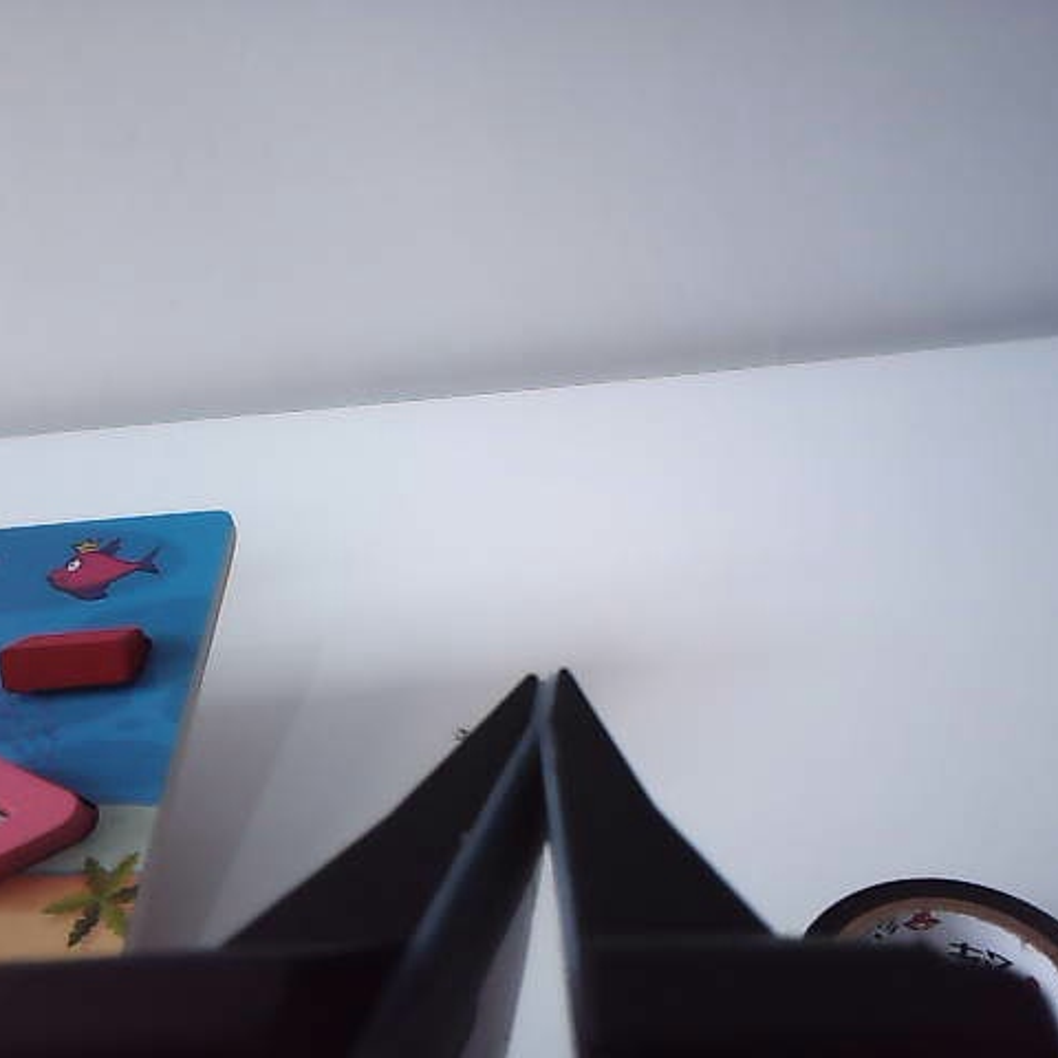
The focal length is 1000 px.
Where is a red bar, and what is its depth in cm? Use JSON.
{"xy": [100, 655], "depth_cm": 25.4}
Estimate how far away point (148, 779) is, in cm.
23.9
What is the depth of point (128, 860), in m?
0.23
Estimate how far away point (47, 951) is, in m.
0.21
